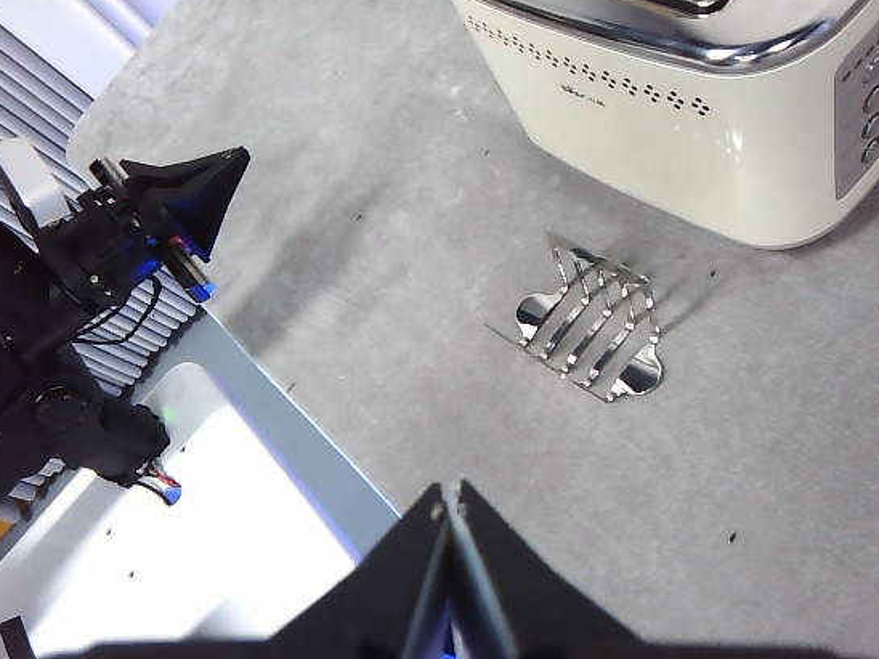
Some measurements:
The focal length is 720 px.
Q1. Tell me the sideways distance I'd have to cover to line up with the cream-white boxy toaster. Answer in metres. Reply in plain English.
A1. Around 0.130 metres right.

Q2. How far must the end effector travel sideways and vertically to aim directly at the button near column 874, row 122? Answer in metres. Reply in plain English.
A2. Slide 0.210 metres right and 0.052 metres up.

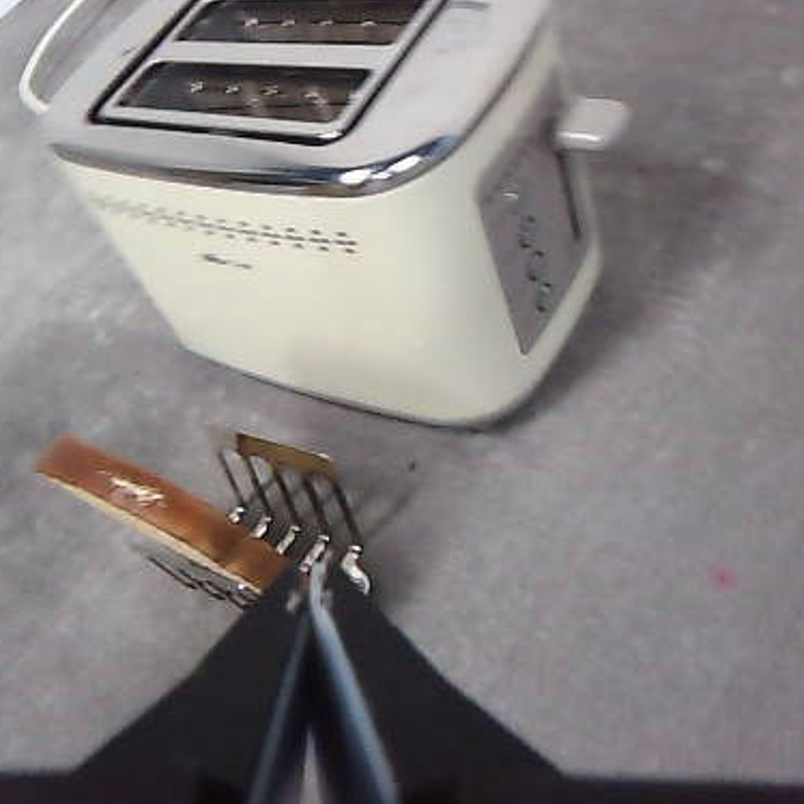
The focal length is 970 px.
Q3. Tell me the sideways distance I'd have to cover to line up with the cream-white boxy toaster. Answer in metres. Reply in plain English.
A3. Around 0.005 metres right.

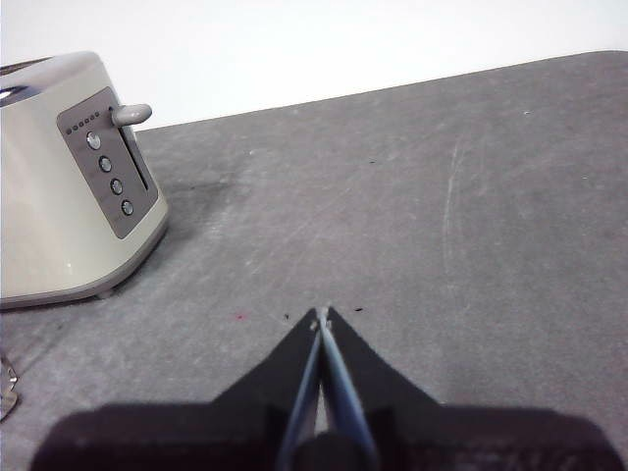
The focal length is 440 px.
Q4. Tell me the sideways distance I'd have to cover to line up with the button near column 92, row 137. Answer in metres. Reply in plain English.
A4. Around 0.180 metres left.

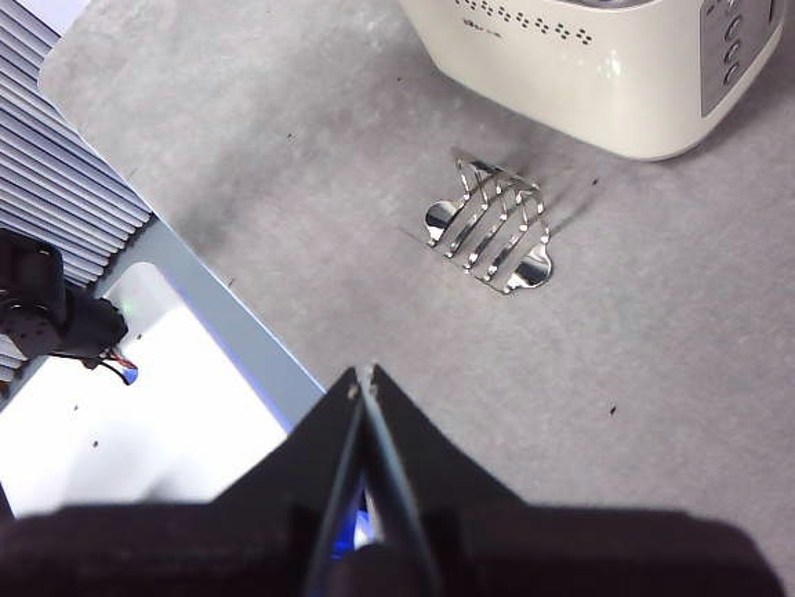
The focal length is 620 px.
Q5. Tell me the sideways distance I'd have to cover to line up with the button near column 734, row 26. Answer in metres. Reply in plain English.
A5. Around 0.202 metres right.

